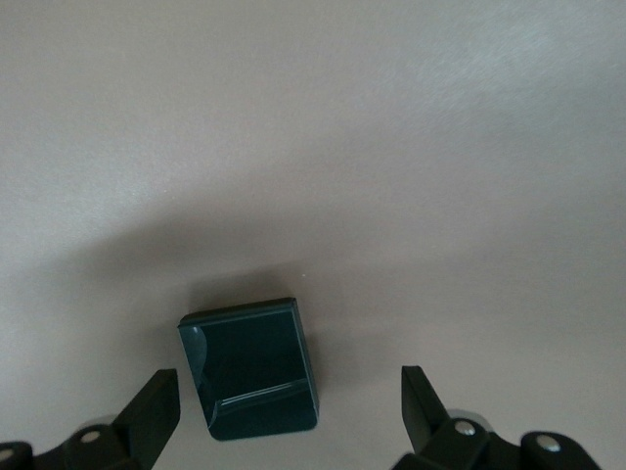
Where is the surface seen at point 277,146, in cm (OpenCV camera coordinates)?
(-2.2, -5.1, 21.4)

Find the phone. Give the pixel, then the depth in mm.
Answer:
(250,367), 224 mm

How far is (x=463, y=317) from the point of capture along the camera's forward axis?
0.23 m

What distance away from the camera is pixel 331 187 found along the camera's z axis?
8.52 inches

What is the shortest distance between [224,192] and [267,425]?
0.14 meters

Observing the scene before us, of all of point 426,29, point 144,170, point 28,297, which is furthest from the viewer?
point 28,297

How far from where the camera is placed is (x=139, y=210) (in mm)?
228

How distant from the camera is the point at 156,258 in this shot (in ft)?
0.77

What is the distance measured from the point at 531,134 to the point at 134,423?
223 mm

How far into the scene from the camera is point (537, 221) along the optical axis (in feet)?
0.69

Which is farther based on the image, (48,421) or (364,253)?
(48,421)

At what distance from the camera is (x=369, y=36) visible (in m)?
0.20

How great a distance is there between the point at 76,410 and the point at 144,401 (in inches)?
7.42

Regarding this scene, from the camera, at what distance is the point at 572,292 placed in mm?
218

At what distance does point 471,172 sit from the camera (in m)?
0.21

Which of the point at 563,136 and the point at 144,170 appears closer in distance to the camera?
the point at 563,136

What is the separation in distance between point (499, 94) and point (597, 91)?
0.05 m

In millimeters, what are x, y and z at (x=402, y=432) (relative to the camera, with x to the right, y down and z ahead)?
(57, 128, 245)
